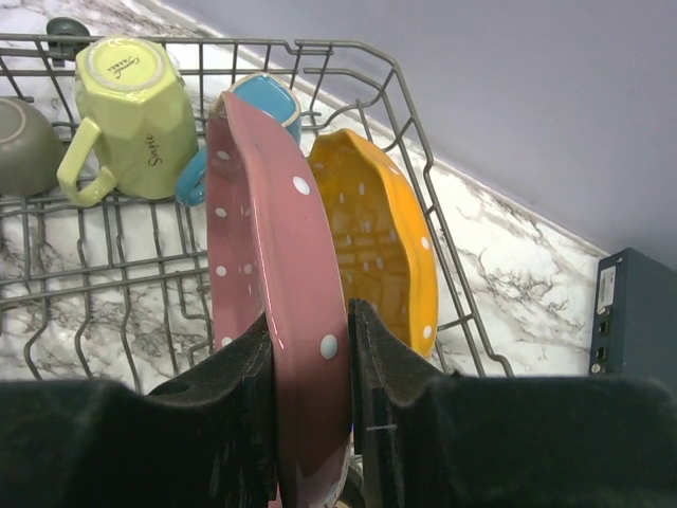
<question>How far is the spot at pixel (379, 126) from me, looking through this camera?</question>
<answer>47.5 cm</answer>
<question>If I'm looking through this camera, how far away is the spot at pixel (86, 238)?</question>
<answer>34.6 cm</answer>
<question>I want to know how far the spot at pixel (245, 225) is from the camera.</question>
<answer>25.9 cm</answer>
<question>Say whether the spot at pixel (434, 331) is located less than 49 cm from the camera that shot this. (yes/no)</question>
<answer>yes</answer>
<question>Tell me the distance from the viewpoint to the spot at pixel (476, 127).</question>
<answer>44.2 cm</answer>
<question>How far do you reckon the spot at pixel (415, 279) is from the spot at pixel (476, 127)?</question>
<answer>30.1 cm</answer>
